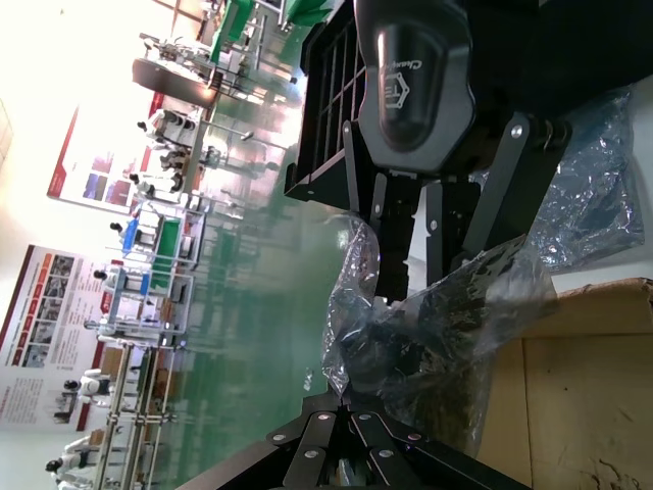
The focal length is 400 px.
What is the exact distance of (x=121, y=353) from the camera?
6.29 metres

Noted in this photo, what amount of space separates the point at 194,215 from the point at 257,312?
366.4 centimetres

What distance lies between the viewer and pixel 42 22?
22.070ft

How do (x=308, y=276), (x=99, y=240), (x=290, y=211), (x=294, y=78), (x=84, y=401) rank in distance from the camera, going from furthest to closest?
(x=99, y=240) > (x=84, y=401) > (x=294, y=78) > (x=290, y=211) > (x=308, y=276)

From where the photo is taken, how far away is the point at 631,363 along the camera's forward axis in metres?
0.33

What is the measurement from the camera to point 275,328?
3.35 meters

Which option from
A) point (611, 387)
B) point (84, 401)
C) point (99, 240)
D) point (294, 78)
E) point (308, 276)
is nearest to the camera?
point (611, 387)

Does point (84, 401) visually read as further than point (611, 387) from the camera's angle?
Yes

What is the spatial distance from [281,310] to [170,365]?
380.9 cm

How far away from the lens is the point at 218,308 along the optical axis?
5.16 metres

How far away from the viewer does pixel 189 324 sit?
6591mm

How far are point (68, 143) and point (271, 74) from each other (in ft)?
13.73

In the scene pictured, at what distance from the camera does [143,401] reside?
5.87m

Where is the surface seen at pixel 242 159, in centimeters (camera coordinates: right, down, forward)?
(-114.6, -117.1, 563.8)

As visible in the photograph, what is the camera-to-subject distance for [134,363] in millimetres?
6227

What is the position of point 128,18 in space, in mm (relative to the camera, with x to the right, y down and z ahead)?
(-3619, -4142, 7321)

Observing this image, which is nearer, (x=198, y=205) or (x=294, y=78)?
(x=294, y=78)

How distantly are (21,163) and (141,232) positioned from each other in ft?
7.63

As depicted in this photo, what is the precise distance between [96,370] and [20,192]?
10.447 ft

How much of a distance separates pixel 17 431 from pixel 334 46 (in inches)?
309.91

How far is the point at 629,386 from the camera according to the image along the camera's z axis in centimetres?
32.5

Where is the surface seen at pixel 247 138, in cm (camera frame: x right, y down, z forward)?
(-106.9, -146.6, 560.8)

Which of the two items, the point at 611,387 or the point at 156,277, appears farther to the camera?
the point at 156,277
